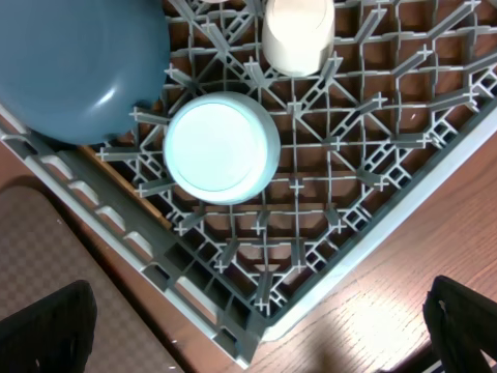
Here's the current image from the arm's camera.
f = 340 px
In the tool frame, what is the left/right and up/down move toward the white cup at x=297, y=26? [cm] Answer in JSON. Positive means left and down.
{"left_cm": -3.4, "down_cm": -7.6}
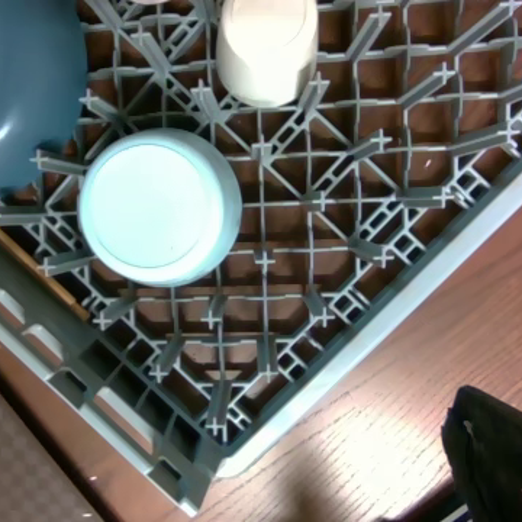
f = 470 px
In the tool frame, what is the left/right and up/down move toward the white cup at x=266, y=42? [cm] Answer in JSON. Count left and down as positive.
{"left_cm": -3.5, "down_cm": -7.2}
